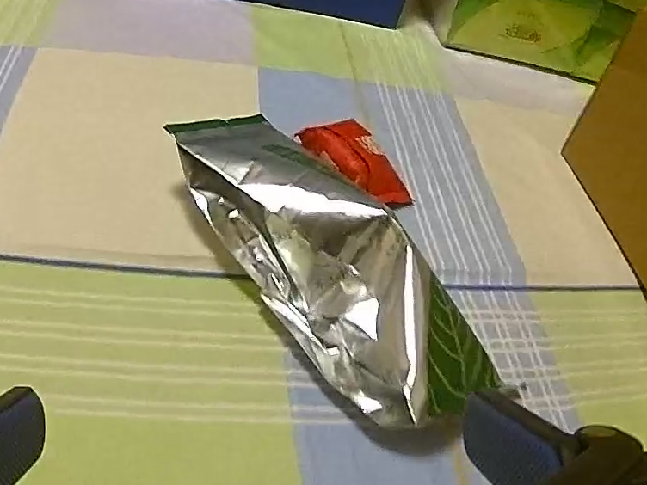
To grasp the silver foil bag, the gripper must open about seven centimetres.
The estimated distance from the silver foil bag @ 329,257 to the small red packet @ 344,144 is ten centimetres.
Of the two, the small red packet @ 344,144 and the silver foil bag, the one nearest the camera is the silver foil bag.
